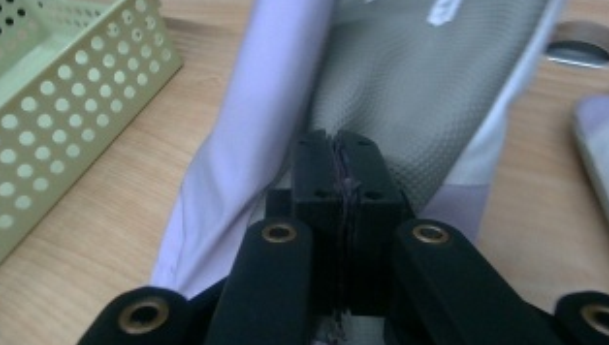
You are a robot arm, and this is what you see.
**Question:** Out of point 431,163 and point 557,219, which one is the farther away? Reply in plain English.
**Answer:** Between point 557,219 and point 431,163, the one that lies farther from the camera is point 557,219.

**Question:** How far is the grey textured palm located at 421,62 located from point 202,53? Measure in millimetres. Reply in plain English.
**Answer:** Between the grey textured palm located at 421,62 and point 202,53, the distance is 274 millimeters.

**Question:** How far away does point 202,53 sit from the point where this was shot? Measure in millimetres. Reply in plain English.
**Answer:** Point 202,53 has a depth from the camera of 358 millimeters.

